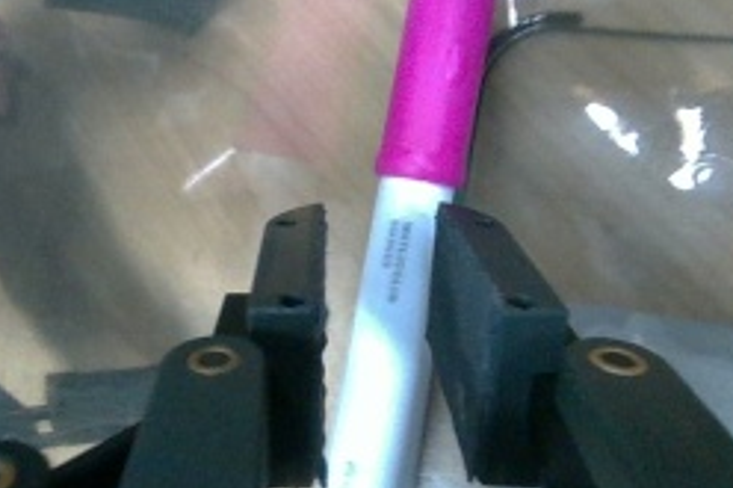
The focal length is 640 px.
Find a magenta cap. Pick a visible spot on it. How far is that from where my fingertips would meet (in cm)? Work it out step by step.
Where the fingertips would meet: pixel (366, 270), depth: about 11.2 cm
Magenta cap: pixel (427, 137), depth: about 13.1 cm
Ahead = object depth - fingertip depth = 13.1 - 11.2 = 1.9 cm
Right of the fingertips: about 1.4 cm
Down from the fingertips: about -2.6 cm
Total distance = sqrt(ahead^2 + right^2 + down^2) = sqrt(1.9^2 + 1.4^2 + (-2.6)^2) = 3.5 cm
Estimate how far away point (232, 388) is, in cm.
6.8
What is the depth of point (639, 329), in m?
0.139
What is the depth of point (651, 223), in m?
0.139
